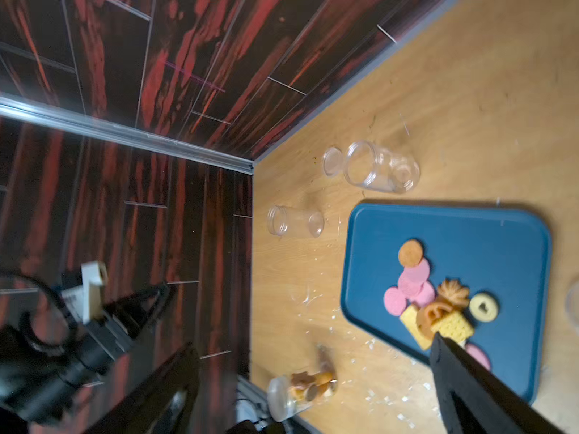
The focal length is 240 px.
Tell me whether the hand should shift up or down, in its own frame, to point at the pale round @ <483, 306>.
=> down
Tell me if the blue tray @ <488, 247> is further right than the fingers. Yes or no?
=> yes
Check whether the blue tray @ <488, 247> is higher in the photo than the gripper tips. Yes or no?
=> yes
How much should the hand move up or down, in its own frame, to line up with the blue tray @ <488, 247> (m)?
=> down by 0.090 m
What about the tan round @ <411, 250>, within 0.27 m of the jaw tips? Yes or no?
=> no
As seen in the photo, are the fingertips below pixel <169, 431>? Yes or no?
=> no
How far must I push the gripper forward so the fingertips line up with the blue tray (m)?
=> approx. 0.206 m
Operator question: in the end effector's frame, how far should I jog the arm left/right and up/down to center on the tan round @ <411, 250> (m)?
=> right by 0.156 m / down by 0.136 m
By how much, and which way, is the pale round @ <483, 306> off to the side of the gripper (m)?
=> right by 0.217 m
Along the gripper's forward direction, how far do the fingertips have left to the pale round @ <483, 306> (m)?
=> approx. 0.170 m
